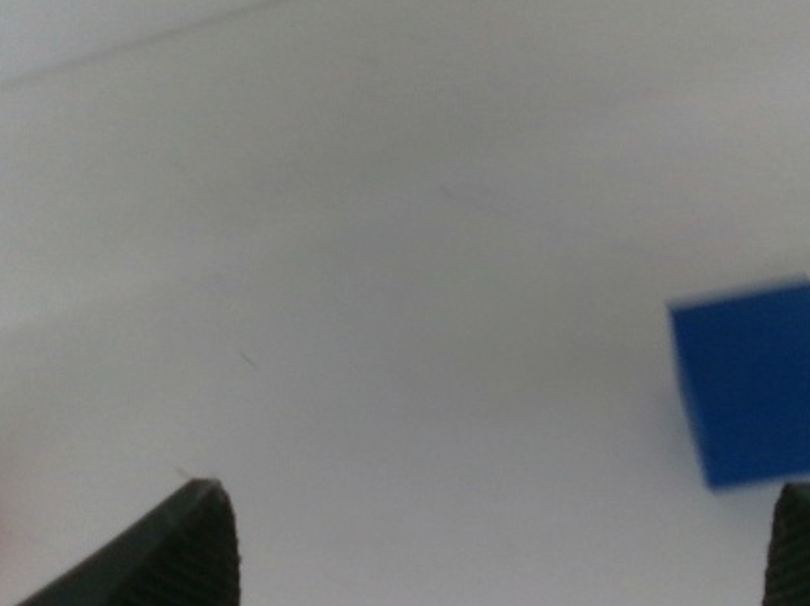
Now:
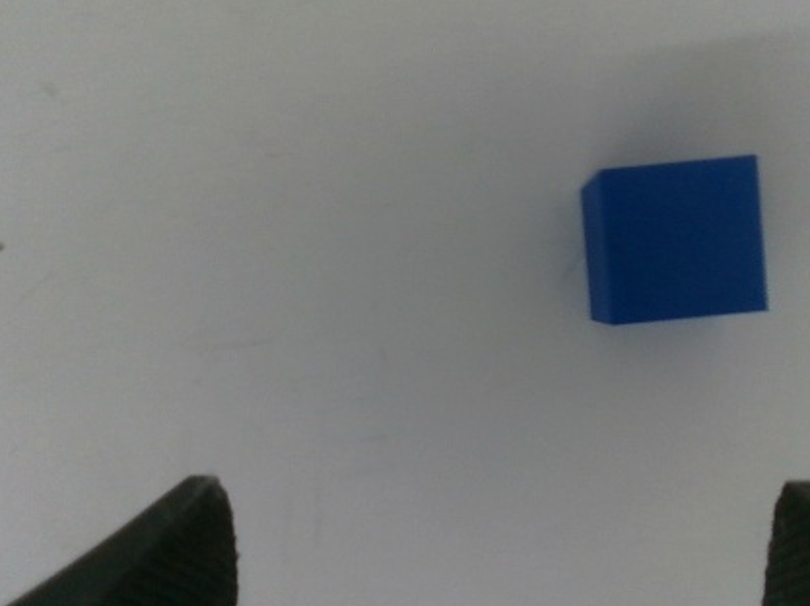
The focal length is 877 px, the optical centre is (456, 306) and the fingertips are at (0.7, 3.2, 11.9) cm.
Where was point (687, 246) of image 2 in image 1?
[764, 358]
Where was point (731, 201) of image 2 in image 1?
[797, 320]
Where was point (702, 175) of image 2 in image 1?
[765, 307]
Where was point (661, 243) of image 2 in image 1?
[739, 359]
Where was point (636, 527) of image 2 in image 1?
out of view
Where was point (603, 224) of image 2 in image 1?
[684, 357]
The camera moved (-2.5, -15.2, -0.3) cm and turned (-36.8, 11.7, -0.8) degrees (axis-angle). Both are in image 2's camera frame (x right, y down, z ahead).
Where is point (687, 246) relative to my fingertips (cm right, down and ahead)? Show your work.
Same point in image 1: (764, 358)
Lens distortion: small
With the camera's turn undone = (764, 358) rotated by (36.8, -11.7, 0.8) degrees = (610, -255)
Parallax in y = -255 - 246 = -501 px
Pixels from centre = -255 - 306 = -561 px
Depth = (focal length * move down - pixels from centre * move ahead) / parallax = (877 * (-15.2) - (-561) * (-0.3)) / (-501) = (-13330.4 - 168.3) / (-501) = -13498.7 / (-501) = 26.9 cm
Right of the camera = (x - centre x) * depth / focal length = (687 - 456) * 26.9 / 877 = 7.1 cm
Down from the camera = (y - centre y) * depth / focal length = (246 - 306) * 26.9 / 877 = -1.8 cm
From the fingertips = (right, down, depth) - fingertips = (7.1, -1.8, 26.9) - (0.7, 3.2, 11.9) = (6.4, -5.0, 15.0) cm
Between the fingers? no
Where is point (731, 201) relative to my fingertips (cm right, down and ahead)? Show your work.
Same point in image 1: (797, 320)
Lens distortion: small
With the camera's turn undone = (797, 320) rotated by (36.8, -11.7, 0.8) degrees = (653, -304)
Parallax in y = -304 - 201 = -505 px
Pixels from centre = -304 - 306 = -610 px
Depth = (focal length * move down - pixels from centre * move ahead) / parallax = (877 * (-15.2) - (-610) * (-0.3)) / (-505) = (-13330.4 - 183) / (-505) = -13513.4 / (-505) = 26.8 cm
Right of the camera = (x - centre x) * depth / focal length = (731 - 456) * 26.8 / 877 = 8.4 cm
Down from the camera = (y - centre y) * depth / focal length = (201 - 306) * 26.8 / 877 = -3.2 cm
From the fingertips = (right, down, depth) - fingertips = (8.4, -3.2, 26.8) - (0.7, 3.2, 11.9) = (7.7, -6.4, 14.9) cm
Between the fingers? no
